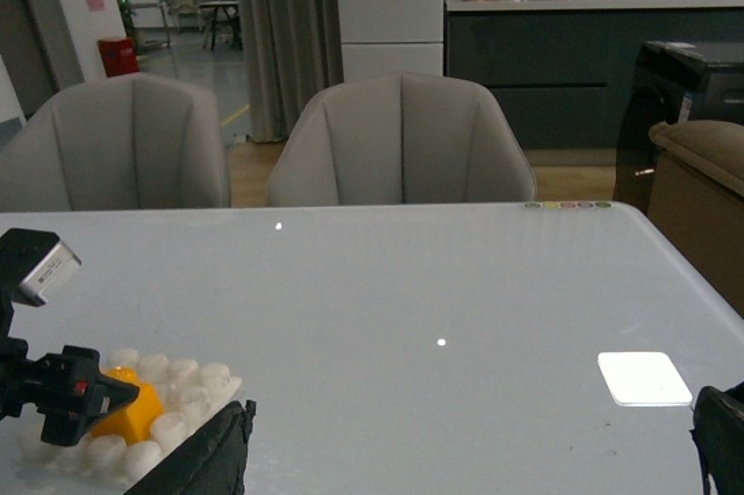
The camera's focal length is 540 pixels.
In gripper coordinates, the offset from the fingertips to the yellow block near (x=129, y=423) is 21 centimetres left, 22 centimetres down and 22 centimetres forward.
